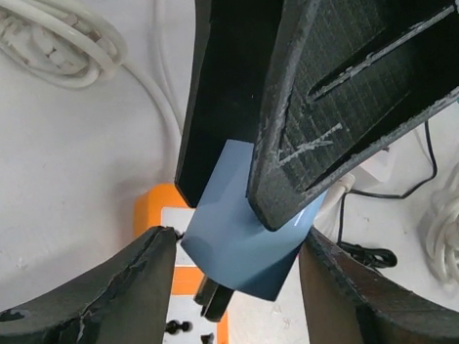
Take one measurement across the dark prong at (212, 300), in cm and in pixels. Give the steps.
Real size ≈ 1.0 cm
Endpoints: (196, 293), (225, 306)
Size in pixels = √((225 - 196)² + (306 - 293)²) = 32 px
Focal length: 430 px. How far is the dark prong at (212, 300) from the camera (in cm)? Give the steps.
Depth = focal length × real size / size in pixels = 430 × 1.0 / 32 = 13.4 cm
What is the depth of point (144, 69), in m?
0.290
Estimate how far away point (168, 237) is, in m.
0.137
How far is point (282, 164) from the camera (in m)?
0.111
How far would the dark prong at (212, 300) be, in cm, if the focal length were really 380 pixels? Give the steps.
Depth = focal length × real size / size in pixels = 380 × 1.0 / 32 = 11.9 cm
